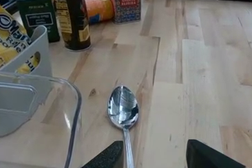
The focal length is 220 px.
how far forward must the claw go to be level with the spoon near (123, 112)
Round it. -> 16 centimetres
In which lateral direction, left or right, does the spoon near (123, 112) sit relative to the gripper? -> Left
